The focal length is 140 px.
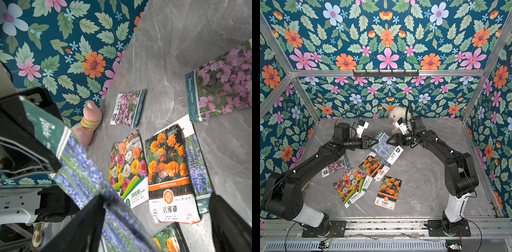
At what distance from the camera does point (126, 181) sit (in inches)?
15.65

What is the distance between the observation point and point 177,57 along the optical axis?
348 mm

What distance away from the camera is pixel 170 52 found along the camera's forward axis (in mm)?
376

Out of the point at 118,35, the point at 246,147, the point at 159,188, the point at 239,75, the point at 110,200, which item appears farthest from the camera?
the point at 118,35

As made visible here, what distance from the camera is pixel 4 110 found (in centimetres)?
15.0

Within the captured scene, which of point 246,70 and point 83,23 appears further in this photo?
point 83,23

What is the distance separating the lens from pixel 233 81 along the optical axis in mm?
218

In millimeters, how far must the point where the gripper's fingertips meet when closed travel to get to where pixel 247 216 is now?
183

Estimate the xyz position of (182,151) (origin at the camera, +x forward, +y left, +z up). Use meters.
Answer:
(0.269, -0.116, -0.049)

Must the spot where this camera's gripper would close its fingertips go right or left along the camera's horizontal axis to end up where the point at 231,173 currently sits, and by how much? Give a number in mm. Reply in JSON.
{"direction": "right", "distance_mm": 148}

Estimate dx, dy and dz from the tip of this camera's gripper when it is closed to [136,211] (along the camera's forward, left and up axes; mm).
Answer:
(250, -11, -143)

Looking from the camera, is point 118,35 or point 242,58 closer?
point 242,58

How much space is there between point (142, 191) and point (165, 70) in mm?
301

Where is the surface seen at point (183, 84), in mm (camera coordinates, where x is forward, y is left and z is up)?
(313, -137, 91)

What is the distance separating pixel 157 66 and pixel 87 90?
38.6 centimetres

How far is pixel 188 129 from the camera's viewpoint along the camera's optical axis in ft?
0.90

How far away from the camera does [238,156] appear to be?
0.19m

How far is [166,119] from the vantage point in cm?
33.2

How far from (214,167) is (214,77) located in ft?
0.53

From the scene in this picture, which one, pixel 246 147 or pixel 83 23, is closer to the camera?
pixel 246 147

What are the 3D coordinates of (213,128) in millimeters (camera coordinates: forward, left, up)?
(235, -160, -4)

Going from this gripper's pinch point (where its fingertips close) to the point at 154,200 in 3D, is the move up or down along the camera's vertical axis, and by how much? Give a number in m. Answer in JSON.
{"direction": "down", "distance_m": 0.102}

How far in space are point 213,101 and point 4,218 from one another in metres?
0.57

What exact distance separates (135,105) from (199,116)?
8.84 inches

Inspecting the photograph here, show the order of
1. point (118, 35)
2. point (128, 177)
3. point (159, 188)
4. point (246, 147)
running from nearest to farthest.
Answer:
point (246, 147), point (159, 188), point (128, 177), point (118, 35)

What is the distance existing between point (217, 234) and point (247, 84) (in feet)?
0.74

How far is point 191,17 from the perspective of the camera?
0.34 meters
